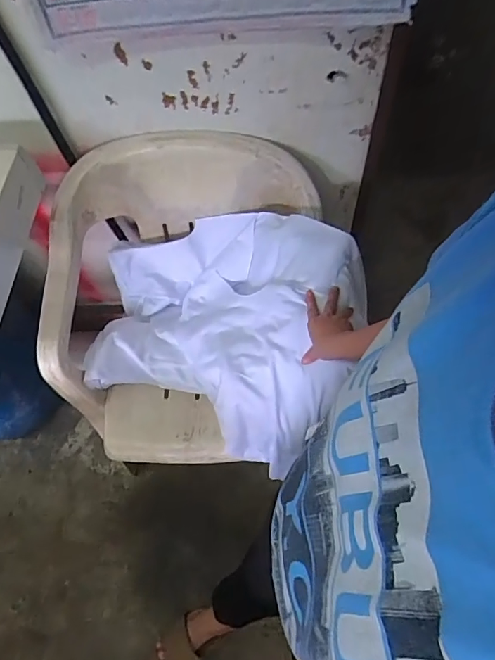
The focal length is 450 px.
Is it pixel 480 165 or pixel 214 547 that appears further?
pixel 480 165

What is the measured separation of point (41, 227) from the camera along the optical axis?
3.576ft

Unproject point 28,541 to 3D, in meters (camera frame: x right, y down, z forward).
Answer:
(-0.595, 0.574, 1.234)

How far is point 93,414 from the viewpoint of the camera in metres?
1.015

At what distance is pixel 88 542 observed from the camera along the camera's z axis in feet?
3.967

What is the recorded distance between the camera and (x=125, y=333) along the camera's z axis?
98.7cm

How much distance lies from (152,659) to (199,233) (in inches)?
39.37

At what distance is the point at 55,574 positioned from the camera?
3.934 ft

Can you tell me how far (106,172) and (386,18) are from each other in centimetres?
55.1

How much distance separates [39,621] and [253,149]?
48.63 inches

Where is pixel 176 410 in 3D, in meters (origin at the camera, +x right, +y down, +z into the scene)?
(-0.154, 0.176, 0.993)

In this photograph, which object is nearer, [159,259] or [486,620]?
[486,620]

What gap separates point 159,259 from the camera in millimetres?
1001

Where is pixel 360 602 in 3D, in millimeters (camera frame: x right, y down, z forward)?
(64, 155, 259)

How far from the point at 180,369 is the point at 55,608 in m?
0.747

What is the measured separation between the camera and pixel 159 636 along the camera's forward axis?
3.630 feet

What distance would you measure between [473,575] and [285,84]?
795 mm

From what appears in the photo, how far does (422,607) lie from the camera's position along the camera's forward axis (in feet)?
0.728

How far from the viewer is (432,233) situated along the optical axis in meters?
1.685

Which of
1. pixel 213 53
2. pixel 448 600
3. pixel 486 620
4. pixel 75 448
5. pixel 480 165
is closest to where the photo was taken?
pixel 486 620

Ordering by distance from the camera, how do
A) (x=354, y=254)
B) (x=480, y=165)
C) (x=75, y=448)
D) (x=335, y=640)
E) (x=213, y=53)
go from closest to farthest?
(x=335, y=640) → (x=213, y=53) → (x=354, y=254) → (x=75, y=448) → (x=480, y=165)

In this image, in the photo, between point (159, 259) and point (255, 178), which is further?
point (159, 259)

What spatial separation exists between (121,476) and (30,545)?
0.286 m
